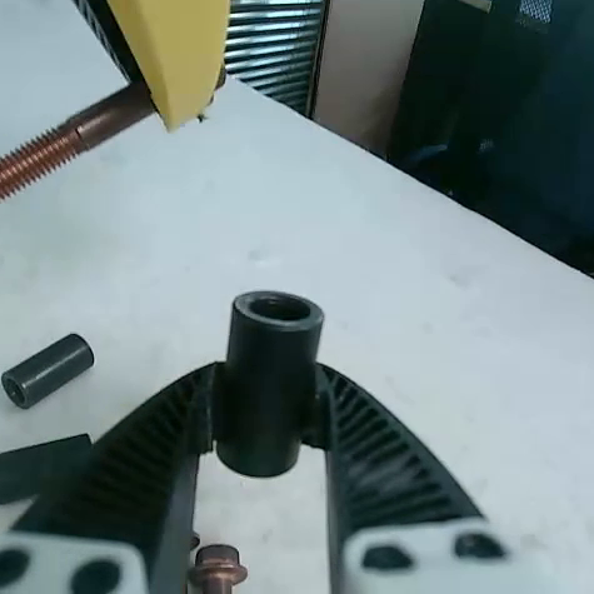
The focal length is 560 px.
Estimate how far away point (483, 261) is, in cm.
40.1
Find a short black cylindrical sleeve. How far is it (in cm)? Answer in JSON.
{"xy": [278, 328], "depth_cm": 11.6}
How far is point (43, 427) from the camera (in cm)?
23.0
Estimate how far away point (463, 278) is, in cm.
38.0
